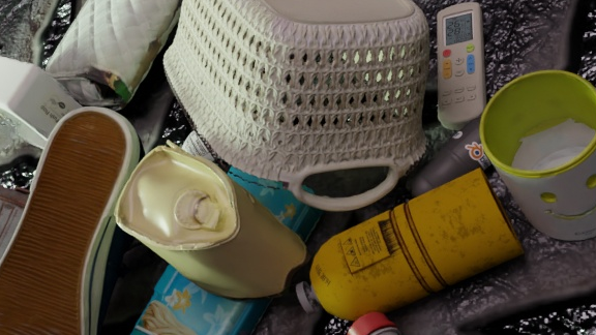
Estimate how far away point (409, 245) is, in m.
0.674
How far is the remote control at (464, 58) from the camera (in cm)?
80.6
